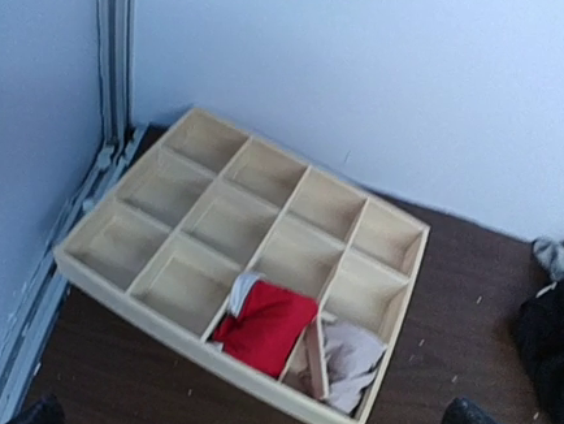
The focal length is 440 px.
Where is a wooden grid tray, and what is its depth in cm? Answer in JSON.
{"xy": [216, 204], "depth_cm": 49.0}
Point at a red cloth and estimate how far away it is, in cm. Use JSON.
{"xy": [259, 337], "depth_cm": 38.2}
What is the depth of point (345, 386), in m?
0.375
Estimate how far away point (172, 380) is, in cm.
39.7
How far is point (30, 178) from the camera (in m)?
0.412
